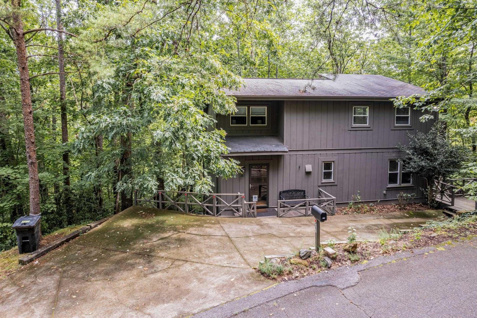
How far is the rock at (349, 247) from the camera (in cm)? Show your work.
Endpoints: (343, 249), (357, 246)
Physical size ≈ 27.8 cm
Size in pixels = √((357 - 343)² + (249 - 246)²) = 14 px
Focal length ≈ 240 px
Depth = focal length × physical size / size in pixels = 240 × 27.8 / 14 = 476.6 cm
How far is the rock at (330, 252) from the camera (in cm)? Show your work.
Endpoints: (323, 249), (336, 256)
Physical size ≈ 26.8 cm
Size in pixels = √((336 - 323)² + (256 - 249)²) = 15 px
Depth = focal length × physical size / size in pixels = 240 × 26.8 / 15 = 428.8 cm
